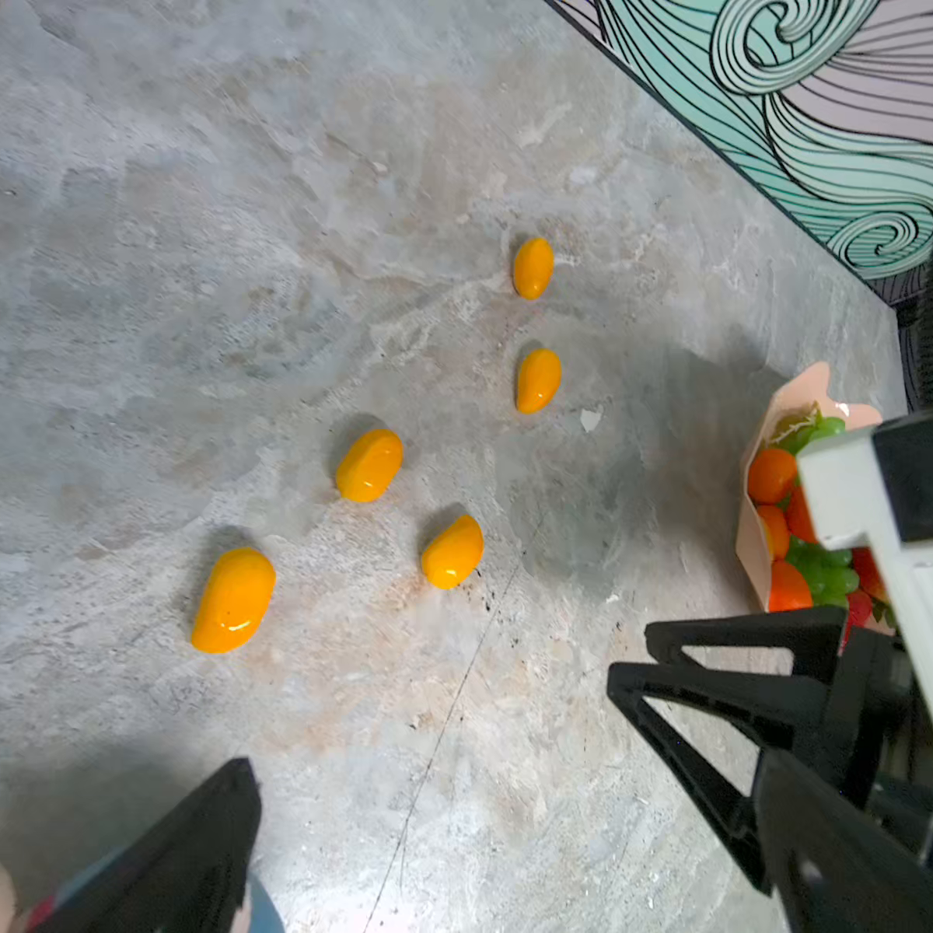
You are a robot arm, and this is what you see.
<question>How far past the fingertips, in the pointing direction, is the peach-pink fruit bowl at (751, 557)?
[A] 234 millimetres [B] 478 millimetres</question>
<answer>A</answer>
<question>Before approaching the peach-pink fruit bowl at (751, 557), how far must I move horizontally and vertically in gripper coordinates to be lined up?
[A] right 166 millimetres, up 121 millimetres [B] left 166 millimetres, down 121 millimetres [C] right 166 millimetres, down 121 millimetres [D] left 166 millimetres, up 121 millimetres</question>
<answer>C</answer>
